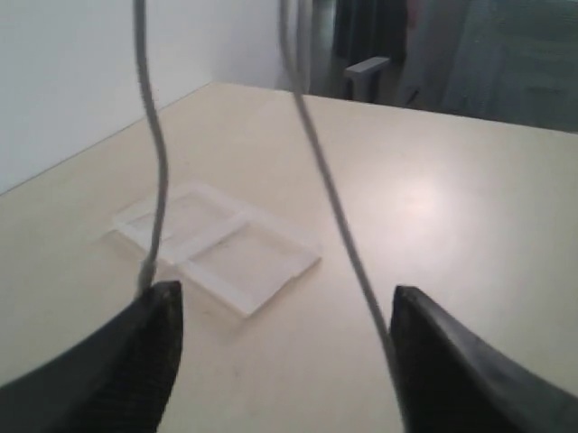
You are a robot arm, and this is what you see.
the case near x=217, y=245 distance to camera:
42.5cm
depth at pixel x=140, y=251:
41.7cm
est. distance pixel x=280, y=32 to the case near x=217, y=245:
82.2cm
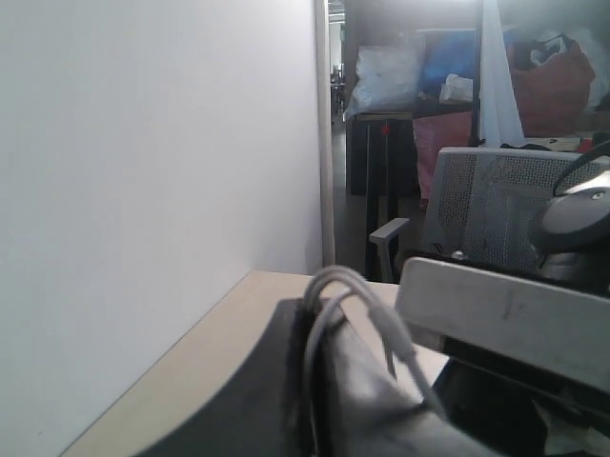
pixel x=557, y=122 distance to camera:
276.8cm
depth at pixel x=572, y=89:
270.6cm
est. distance pixel x=233, y=391 to pixel x=557, y=122:
312.3cm
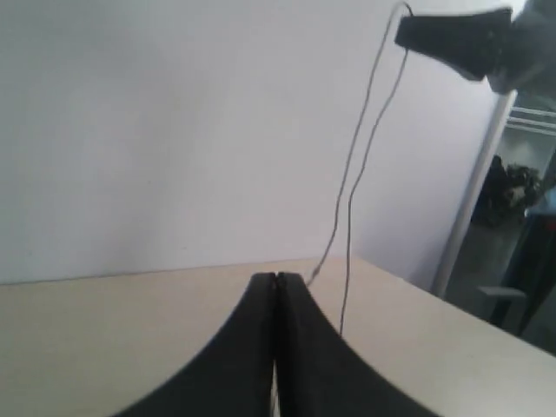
pixel x=454, y=105 distance to camera:
115.3cm
depth at the white post near x=473, y=191:
135.0cm
est. distance pixel x=454, y=105 to the white post near x=473, y=191:
33.6cm
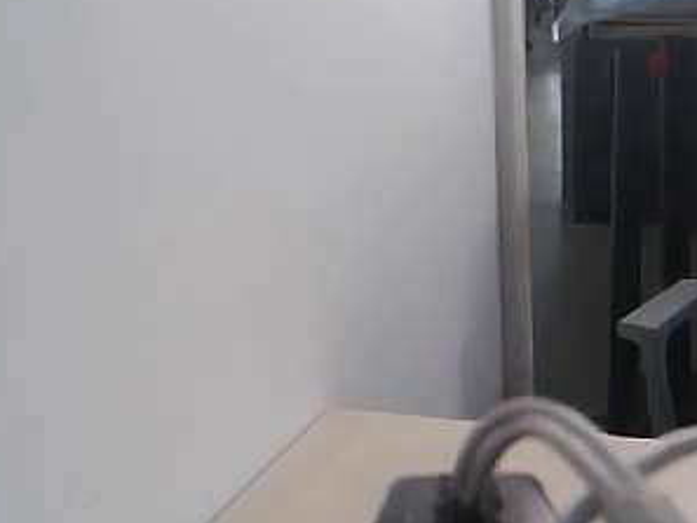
pixel x=310, y=209 distance to camera:
90.9cm
depth at pixel x=395, y=151:
105.4cm
est. distance pixel x=374, y=219 to pixel x=644, y=238:
143.2cm
